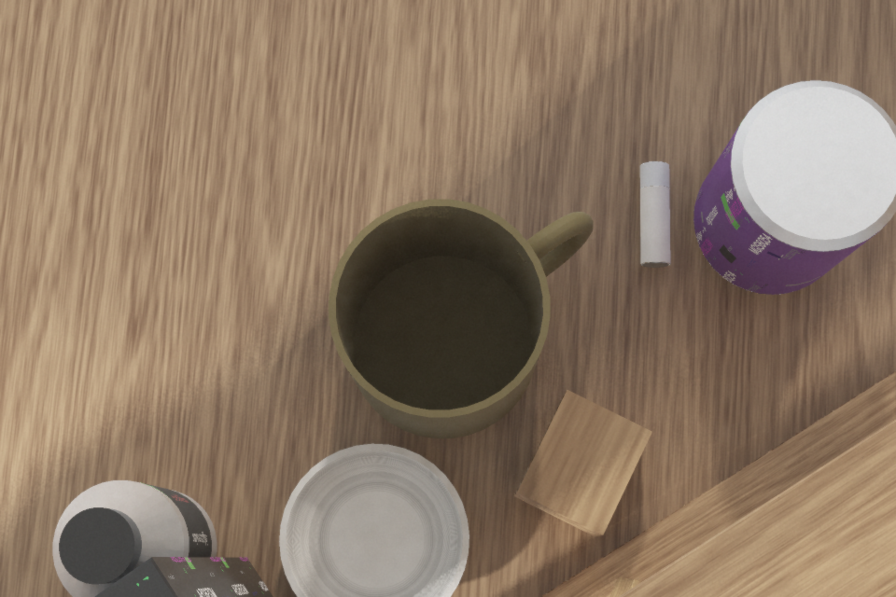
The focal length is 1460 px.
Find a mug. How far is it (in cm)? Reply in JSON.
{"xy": [446, 312], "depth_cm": 70.6}
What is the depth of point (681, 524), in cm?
68.2
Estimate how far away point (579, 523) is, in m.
0.654
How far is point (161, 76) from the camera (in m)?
0.733
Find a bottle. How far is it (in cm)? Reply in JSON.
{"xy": [126, 534], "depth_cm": 57.5}
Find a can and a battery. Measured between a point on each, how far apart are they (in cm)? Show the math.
Can: at (798, 187), depth: about 60.7 cm
Battery: at (654, 215), depth: about 70.3 cm
Offset in the image plane: about 4.6 cm
Depth offset = 70.3 - 60.7 = 9.6 cm
Distance = sqrt(offset in the image plane^2 + depth offset^2) = sqrt(4.6^2 + 9.6^2) = 10.6 cm
